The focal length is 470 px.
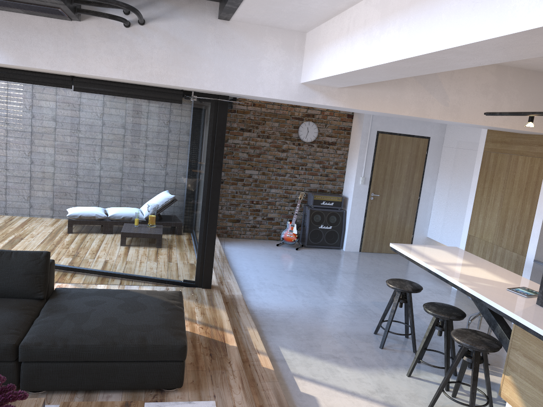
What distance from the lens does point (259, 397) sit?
335cm

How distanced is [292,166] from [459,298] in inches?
137

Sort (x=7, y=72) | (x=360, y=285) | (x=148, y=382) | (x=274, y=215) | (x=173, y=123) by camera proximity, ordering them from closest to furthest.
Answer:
(x=148, y=382) → (x=7, y=72) → (x=173, y=123) → (x=360, y=285) → (x=274, y=215)

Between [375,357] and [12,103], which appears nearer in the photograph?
[375,357]

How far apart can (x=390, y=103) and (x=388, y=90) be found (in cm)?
12

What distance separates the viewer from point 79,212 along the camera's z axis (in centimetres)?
509

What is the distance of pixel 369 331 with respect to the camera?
495 centimetres

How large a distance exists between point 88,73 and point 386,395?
361 cm

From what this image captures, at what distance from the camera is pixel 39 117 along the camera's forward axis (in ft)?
16.2

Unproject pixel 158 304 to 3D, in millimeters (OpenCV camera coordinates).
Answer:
(-856, 713, 3555)

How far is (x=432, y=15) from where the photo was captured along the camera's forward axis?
2.23 m

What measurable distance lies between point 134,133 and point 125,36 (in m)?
1.16

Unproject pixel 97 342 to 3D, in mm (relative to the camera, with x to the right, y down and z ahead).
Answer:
(-1093, 827, 2958)

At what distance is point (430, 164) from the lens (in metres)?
8.28

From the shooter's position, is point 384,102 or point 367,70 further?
point 384,102

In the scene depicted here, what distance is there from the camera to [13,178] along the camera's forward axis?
16.7 feet

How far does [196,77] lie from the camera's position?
4.16 metres

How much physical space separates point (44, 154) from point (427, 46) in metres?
4.20

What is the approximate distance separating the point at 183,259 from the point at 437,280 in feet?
13.2

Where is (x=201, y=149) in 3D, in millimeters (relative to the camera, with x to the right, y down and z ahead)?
(-722, -638, 4871)

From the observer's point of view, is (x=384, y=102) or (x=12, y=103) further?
(x=12, y=103)

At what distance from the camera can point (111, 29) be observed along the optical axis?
3933mm

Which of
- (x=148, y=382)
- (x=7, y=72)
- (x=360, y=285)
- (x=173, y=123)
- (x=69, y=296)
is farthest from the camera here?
(x=360, y=285)
